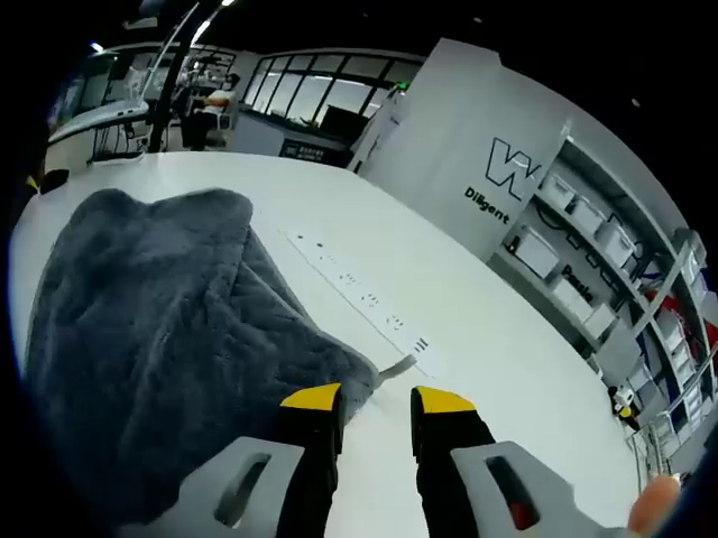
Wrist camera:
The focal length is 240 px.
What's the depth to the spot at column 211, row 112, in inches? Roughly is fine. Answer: around 72 in
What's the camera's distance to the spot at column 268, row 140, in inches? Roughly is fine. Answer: around 71 in
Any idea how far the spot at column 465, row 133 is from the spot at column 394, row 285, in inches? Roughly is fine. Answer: around 95 in
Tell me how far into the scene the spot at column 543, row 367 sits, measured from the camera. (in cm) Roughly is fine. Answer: around 37 cm
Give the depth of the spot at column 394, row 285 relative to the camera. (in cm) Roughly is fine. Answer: around 36 cm
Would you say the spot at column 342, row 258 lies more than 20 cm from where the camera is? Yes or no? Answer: yes
